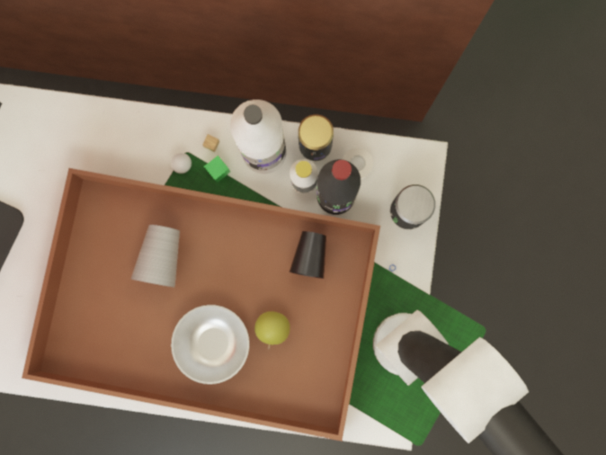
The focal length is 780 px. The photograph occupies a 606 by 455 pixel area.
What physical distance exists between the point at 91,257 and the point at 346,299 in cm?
50.7

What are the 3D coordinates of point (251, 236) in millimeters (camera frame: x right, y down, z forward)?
(-102, 19, 1533)

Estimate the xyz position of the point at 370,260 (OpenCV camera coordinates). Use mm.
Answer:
(126, 61, 1453)

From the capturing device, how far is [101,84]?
2189 mm

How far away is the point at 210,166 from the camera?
1515mm

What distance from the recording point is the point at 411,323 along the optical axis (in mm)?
1345

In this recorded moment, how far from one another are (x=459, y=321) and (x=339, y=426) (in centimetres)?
31.0

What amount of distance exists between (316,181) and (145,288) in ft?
1.29

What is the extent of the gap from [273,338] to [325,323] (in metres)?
0.12

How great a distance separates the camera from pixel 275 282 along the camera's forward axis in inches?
59.96

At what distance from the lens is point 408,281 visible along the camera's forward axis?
1524mm

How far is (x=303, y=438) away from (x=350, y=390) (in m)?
0.71

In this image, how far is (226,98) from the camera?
2180 millimetres

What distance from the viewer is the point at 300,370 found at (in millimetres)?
1505

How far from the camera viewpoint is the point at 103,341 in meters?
1.51

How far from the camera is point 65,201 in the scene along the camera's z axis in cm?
147.1

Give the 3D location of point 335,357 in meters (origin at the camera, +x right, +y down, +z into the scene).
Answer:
(0.063, 0.250, 1.507)

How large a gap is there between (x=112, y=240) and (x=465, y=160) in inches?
41.41
